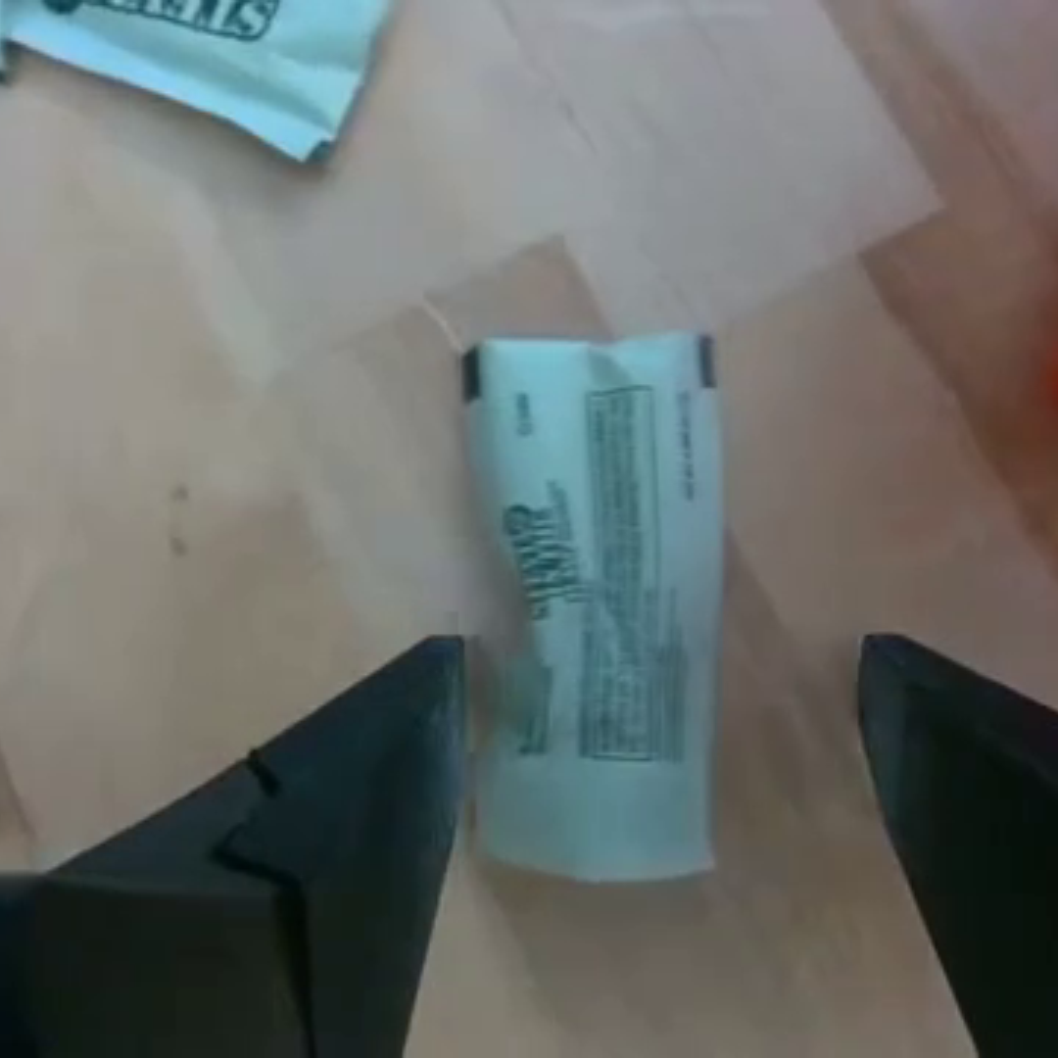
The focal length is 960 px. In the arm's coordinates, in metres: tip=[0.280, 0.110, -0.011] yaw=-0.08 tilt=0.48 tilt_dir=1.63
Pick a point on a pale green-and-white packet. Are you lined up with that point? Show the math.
Pale green-and-white packet: at (595, 442)
Where the gripper would land: (690, 689)
Gap right in the picture ≈ -0.010 m
Gap up in the picture ≈ 0.028 m
Picture right, in the arm's axes = (cos(yaw), sin(yaw)) = (cos(-0.08), sin(-0.08)) = (0.997, -0.080)
Picture up, in the arm's axes = (-sin(yaw), cos(yaw)) = (0.080, 0.997)
Move = gap right × picture right + gap up × picture up = -0.010 × (0.997, -0.080) + 0.028 × (0.080, 0.997) = (-0.008, 0.029) m
Target = tip + move = (0.280, 0.110) + (-0.008, 0.029) = (0.272, 0.139) m
Length of the move = √((-0.008)² + 0.029²) = 0.030 m
Lined up (within 0.02 m)? 0.030 ≥ 0.02, so no
